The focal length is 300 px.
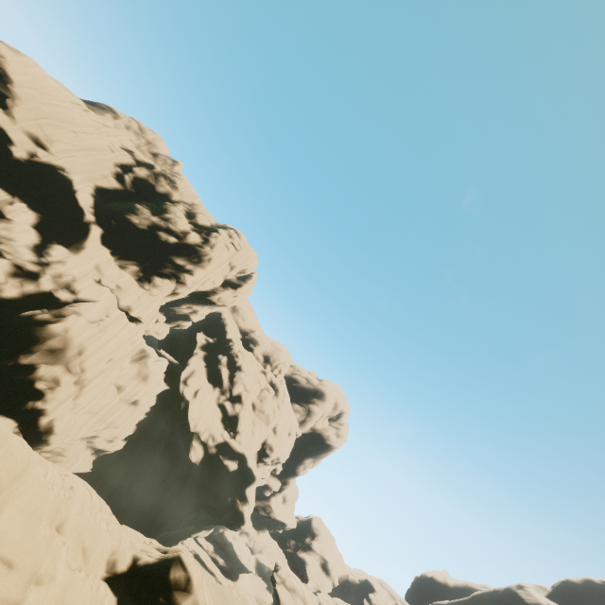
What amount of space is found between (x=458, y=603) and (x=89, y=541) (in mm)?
77544

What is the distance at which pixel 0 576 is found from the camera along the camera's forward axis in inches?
252

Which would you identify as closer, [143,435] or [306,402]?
[143,435]

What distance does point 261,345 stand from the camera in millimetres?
66812

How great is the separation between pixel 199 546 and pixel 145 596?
7089cm

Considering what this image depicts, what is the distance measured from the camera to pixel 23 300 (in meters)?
26.5

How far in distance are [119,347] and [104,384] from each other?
401 cm

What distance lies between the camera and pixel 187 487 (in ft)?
127

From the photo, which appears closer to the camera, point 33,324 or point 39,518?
point 39,518

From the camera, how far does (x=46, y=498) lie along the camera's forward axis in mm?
8070

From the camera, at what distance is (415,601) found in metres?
76.4

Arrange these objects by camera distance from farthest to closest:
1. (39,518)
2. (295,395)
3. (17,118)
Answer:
(295,395) → (17,118) → (39,518)

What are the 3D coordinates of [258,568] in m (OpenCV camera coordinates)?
(-10.93, 66.20, 75.25)

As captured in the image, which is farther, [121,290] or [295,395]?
[295,395]

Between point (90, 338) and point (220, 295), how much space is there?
19567 millimetres

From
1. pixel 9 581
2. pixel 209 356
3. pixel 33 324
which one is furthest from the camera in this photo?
pixel 209 356

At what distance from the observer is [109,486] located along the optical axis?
3466cm

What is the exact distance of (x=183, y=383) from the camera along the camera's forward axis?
145 ft

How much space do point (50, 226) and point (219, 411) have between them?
31757mm

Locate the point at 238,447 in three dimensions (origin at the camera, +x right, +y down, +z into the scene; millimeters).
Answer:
(-8985, 20432, 42594)

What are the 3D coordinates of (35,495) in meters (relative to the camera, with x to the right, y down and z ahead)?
(-6.88, 4.98, 7.80)

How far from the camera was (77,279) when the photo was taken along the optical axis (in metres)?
28.8

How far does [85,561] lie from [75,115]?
47.5 m
